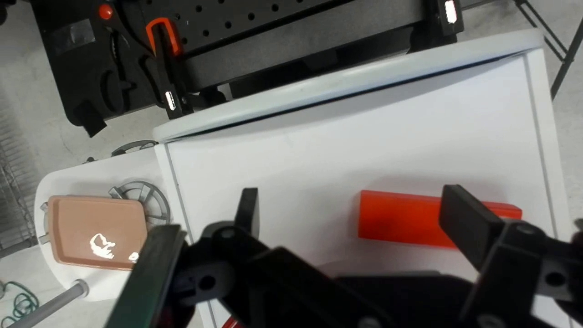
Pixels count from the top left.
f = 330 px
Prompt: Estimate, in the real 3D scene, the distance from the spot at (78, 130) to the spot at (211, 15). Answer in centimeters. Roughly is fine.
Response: Estimated: 110cm.

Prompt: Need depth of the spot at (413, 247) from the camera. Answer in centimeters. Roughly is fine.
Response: 22cm, roughly.

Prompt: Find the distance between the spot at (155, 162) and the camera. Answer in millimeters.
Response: It's roughly 673mm from the lens.

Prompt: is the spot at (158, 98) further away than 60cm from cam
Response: No

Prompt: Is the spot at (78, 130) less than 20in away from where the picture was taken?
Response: No

